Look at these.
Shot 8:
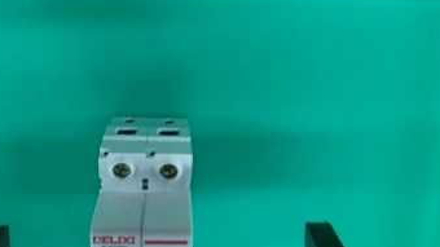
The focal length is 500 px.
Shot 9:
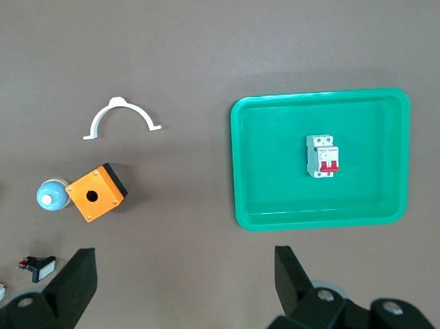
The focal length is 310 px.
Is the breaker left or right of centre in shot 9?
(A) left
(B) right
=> (B) right
